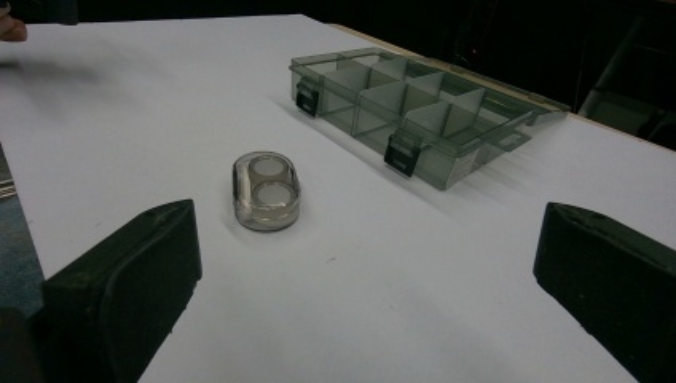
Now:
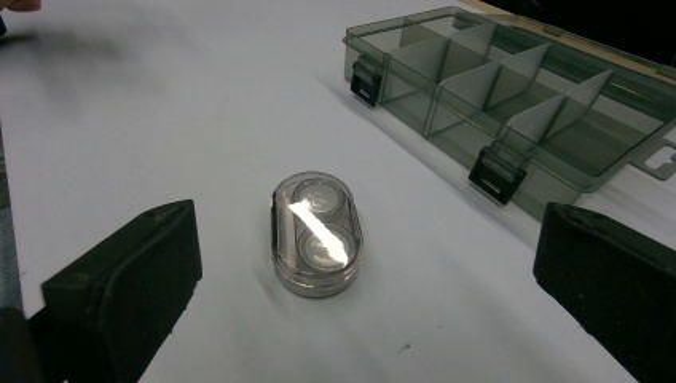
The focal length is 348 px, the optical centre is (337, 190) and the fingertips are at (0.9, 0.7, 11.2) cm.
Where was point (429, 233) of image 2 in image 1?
[353, 195]
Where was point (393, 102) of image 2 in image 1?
[330, 114]
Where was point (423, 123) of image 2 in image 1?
[351, 126]
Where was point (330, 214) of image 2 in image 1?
[277, 176]
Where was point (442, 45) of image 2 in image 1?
[365, 72]
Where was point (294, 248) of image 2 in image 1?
[250, 194]
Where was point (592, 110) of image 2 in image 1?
[478, 117]
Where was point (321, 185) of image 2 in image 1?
[271, 159]
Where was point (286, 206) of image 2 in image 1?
[244, 171]
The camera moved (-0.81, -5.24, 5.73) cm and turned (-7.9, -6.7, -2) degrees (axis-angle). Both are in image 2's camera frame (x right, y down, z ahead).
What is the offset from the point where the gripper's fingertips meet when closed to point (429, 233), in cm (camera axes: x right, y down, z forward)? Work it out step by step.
Match in image 1: (353, 195)
Lens distortion: small
With the camera's turn undone = (353, 195) rotated by (7.9, 6.7, 2) degrees = (395, 148)
Parallax in y = 148 − 233 = -85 px
Pixels from centre = 148 − 190 = -42 px
Depth = (focal length × move down − pixels from centre × move ahead) ÷ parallax = (348 × (-5.24) − (-42) × 5.73) ÷ (-85) = (-1823.52 − (-240.66)) ÷ (-85) = -1582.86 ÷ (-85) = 18.6 cm
Right of the camera = (x − centre x) × depth ÷ focal length = (429 − 337) × 18.6 ÷ 348 = 4.9 cm
Down from the camera = (y − centre y) × depth ÷ focal length = (233 − 190) × 18.6 ÷ 348 = 2.3 cm
Offset = (right, down, depth) − fingertips = (4.9, 2.3, 18.6) − (0.9, 0.7, 11.2) = (4.0, 1.6, 7.4) cm
Would closing now pinch that exact spot? no
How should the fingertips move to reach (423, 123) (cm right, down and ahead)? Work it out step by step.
Match in image 1: (351, 126)
Lens distortion: small
With the camera's turn undone = (351, 126) rotated by (7.9, 6.7, 2) degrees = (397, 75)
Parallax in y = 75 − 123 = -48 px
Pixels from centre = 75 − 190 = -115 px
Depth = (focal length × move down − pixels from centre × move ahead) ÷ parallax = (348 × (-5.24) − (-115) × 5.73) ÷ (-48) = (-1823.52 − (-658.95)) ÷ (-48) = -1164.57 ÷ (-48) = 24.3 cm
Right of the camera = (x − centre x) × depth ÷ focal length = (423 − 337) × 24.3 ÷ 348 = 6.0 cm
Down from the camera = (y − centre y) × depth ÷ focal length = (123 − 190) × 24.3 ÷ 348 = -4.7 cm
Offset = (right, down, depth) − fingertips = (6.0, -4.7, 24.3) − (0.9, 0.7, 11.2) = (5.1, -5.4, 13.1) cm
Would closing now pinch that exact spot? no
